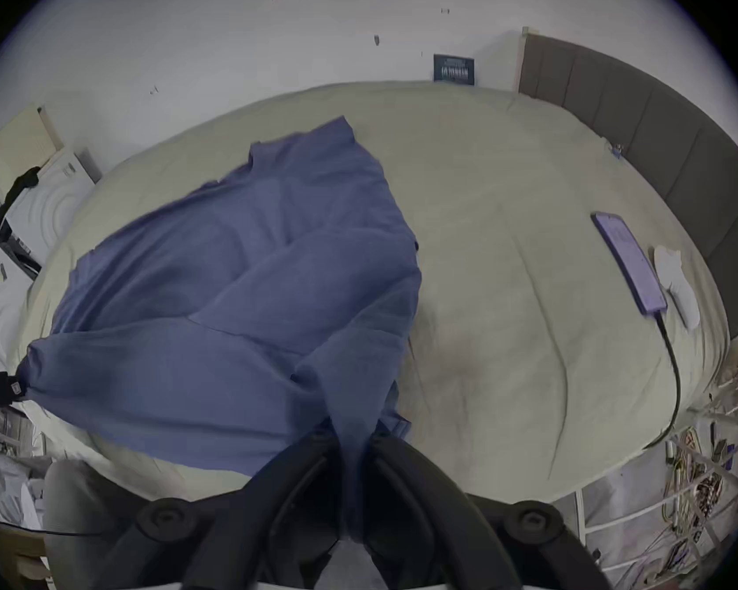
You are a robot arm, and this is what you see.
What depth would a depth sensor at the camera report for pixel [345, 131]? Estimated at 0.350 metres.
How far does the camera sit from pixel [488, 180]? Its depth is about 0.285 metres.
Distance of pixel [481, 447] relative to pixel [415, 335]? Around 0.096 metres.
how far pixel [488, 180] from pixel [345, 131] 0.233 metres
How far into the scene is pixel [481, 447], counting from the camera? It's roughly 0.138 metres from the lens.
